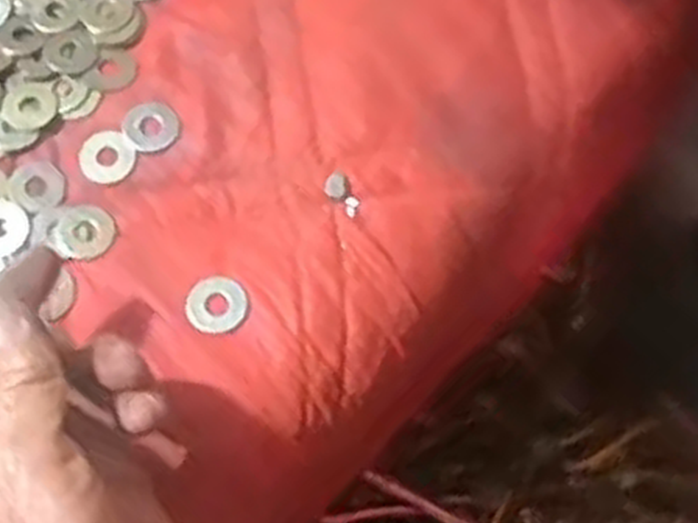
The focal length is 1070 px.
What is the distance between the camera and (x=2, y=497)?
0.273 meters

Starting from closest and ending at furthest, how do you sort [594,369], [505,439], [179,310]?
[179,310], [505,439], [594,369]

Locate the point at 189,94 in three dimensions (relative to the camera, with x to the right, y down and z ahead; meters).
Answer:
(-0.063, -0.066, 0.417)

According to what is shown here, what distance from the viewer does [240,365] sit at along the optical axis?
0.378 metres

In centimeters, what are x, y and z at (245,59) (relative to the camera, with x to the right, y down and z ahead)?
(-4.1, -8.0, 42.2)

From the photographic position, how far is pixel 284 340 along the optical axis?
0.382 metres

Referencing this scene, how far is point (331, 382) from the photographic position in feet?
1.262

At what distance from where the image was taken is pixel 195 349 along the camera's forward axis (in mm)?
379

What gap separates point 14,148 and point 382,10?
0.154m

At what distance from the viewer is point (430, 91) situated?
0.412 m

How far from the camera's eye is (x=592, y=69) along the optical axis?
428 mm

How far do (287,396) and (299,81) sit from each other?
12.4cm

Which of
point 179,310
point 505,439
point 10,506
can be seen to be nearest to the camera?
point 10,506

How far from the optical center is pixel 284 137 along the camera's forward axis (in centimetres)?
41.0

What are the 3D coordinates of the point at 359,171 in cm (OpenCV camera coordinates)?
(0.4, -3.4, 40.5)

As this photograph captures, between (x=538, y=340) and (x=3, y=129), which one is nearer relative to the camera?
(x=3, y=129)

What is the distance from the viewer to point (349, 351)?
1.275 ft

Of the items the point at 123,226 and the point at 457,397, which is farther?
the point at 457,397

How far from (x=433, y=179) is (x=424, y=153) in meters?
0.011

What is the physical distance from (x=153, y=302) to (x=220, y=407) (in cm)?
4.7

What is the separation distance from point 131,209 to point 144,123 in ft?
0.115

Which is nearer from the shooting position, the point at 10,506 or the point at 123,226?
the point at 10,506

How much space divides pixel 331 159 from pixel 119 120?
0.085m
